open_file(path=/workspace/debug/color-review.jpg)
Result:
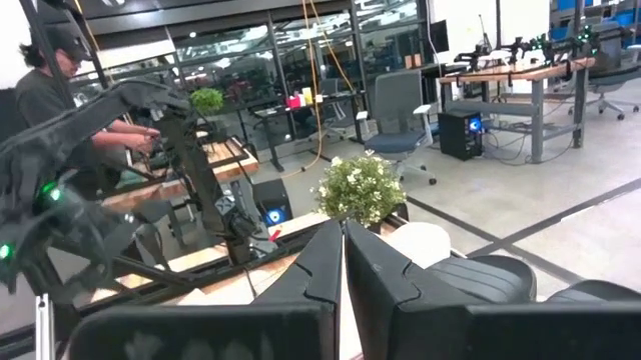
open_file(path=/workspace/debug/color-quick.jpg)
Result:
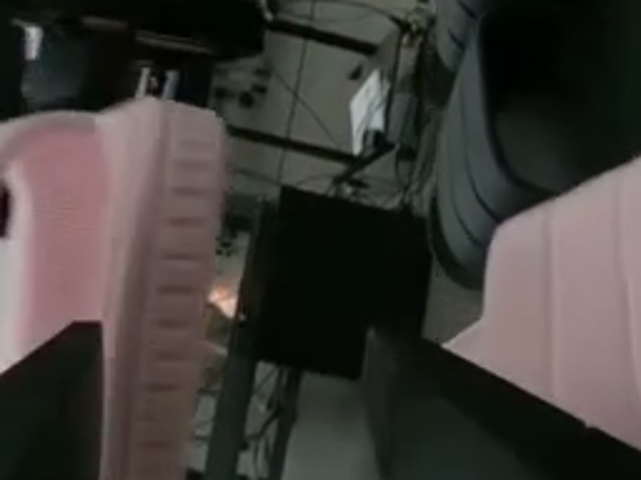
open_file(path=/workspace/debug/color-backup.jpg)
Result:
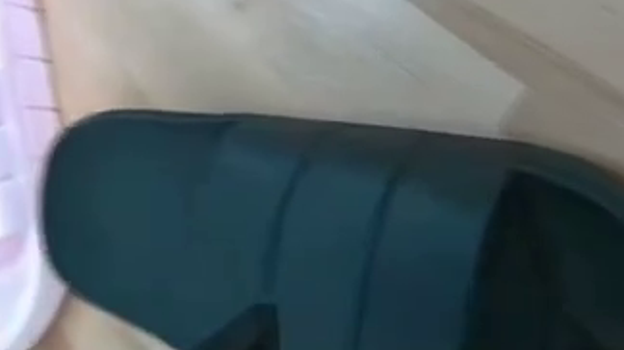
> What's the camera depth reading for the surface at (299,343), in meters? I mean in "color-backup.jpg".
0.15 m
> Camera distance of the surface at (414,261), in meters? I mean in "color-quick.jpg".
2.83 m
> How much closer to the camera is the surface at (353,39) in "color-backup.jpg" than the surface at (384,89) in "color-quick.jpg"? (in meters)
3.14 m
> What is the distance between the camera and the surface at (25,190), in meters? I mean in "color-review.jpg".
0.40 m
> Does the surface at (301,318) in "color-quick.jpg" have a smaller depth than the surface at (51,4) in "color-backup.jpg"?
nope
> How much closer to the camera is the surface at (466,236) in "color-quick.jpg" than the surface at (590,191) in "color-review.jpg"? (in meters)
2.07 m
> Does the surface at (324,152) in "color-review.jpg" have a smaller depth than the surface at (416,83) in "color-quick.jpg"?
nope
